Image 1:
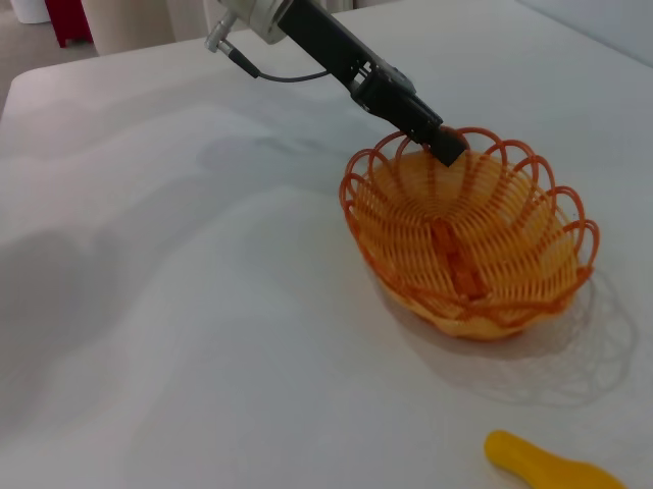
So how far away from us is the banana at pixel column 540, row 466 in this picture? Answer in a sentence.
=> The camera is 0.246 meters from the banana at pixel column 540, row 466.
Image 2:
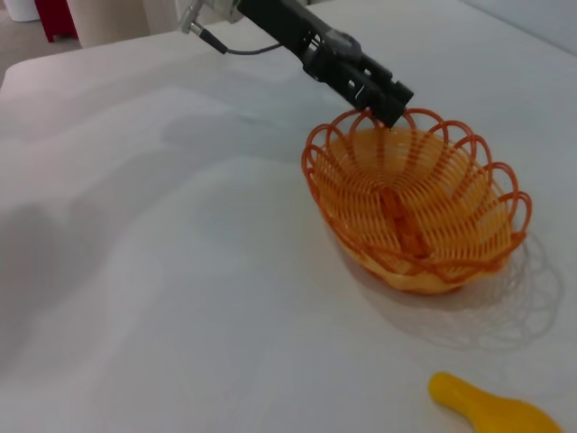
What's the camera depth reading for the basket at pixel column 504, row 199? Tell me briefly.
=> 0.337 meters.
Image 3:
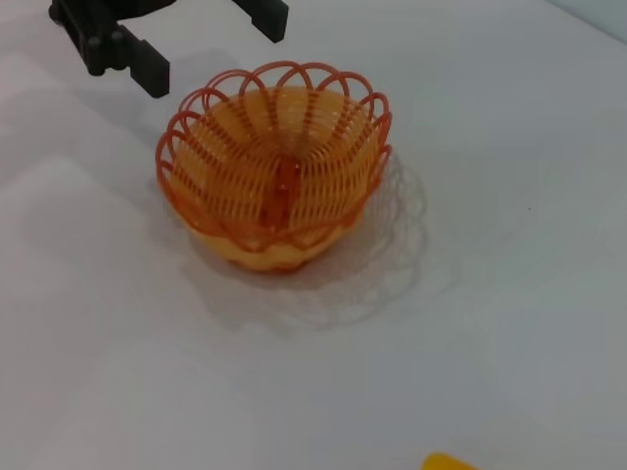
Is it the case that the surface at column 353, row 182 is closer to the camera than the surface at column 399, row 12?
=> yes
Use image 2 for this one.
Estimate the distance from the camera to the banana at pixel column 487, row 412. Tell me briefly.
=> Somewhere near 0.241 meters.
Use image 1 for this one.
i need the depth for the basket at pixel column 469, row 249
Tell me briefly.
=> About 0.372 meters.
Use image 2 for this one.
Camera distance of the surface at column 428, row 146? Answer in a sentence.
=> The camera is 0.403 meters from the surface at column 428, row 146.
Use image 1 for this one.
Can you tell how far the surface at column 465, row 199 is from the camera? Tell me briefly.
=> Close to 0.404 meters.
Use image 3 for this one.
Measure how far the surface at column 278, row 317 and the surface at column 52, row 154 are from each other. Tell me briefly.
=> 0.220 meters
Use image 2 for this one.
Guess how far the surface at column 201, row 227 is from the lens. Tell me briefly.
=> Maybe 0.397 meters.
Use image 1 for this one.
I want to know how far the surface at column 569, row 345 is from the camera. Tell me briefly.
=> About 0.317 meters.
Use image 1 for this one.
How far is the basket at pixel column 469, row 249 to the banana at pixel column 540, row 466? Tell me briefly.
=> Straight line: 0.152 meters.
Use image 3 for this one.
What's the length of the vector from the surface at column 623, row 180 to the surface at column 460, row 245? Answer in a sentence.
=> My estimate is 0.122 meters.
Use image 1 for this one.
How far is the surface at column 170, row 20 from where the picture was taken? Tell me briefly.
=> 1.307 meters or so.
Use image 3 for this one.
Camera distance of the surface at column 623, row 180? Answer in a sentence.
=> It's about 0.467 meters away.
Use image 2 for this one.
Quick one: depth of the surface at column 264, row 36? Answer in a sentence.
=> It's roughly 0.704 meters from the lens.
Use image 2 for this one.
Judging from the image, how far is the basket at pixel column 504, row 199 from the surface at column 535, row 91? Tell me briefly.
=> About 0.230 meters.
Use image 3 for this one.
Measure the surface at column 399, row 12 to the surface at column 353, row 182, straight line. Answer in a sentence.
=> I get 0.312 meters.
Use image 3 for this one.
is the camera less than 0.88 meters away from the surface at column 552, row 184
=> yes
